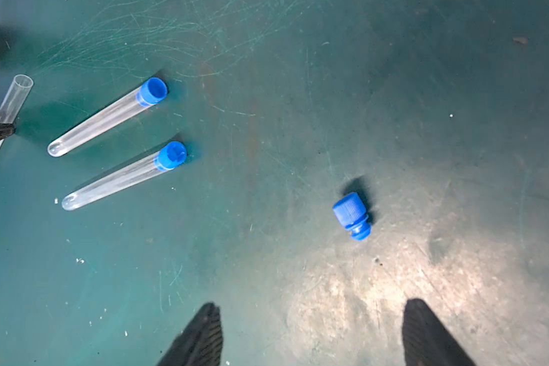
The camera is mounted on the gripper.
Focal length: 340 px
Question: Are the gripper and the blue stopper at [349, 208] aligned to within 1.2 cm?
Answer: no

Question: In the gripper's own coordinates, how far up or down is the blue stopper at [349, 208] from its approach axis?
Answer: 21 mm down

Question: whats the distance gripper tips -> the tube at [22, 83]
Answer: 389 mm

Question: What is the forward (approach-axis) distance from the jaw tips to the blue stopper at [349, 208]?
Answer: 76 mm

